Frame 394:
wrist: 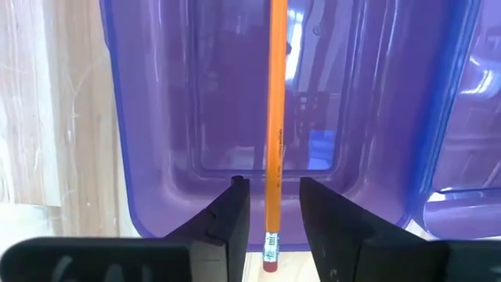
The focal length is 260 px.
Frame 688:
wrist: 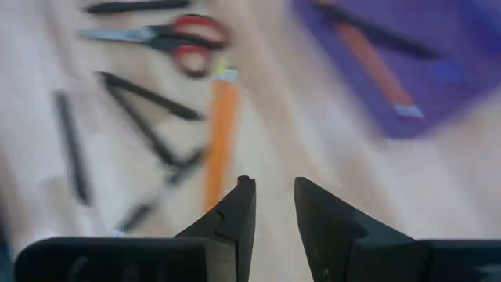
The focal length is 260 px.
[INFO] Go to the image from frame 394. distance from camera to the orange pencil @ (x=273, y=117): 0.098 meters
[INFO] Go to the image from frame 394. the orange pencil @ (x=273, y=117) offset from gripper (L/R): 0.002 meters to the left
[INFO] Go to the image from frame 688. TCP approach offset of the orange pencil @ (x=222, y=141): 0.166 meters
